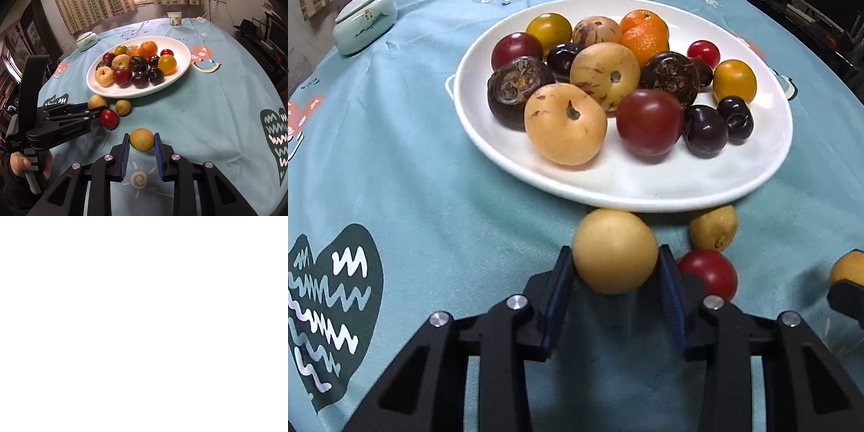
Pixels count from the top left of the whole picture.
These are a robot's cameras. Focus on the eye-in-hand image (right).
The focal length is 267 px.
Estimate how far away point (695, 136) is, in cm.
15.3
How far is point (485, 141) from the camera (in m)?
0.119
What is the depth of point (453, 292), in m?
0.110
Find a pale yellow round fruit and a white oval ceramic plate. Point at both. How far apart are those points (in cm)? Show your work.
Pale yellow round fruit: pixel (615, 251), depth: about 10.3 cm
White oval ceramic plate: pixel (510, 170), depth: about 11.4 cm
Difference in the image plane: about 5.7 cm
Depth difference = 11.4 - 10.3 = 1.1 cm
Distance = sqrt(difference in the image plane^2 + depth difference^2) = sqrt(5.7^2 + 1.1^2) = 5.8 cm
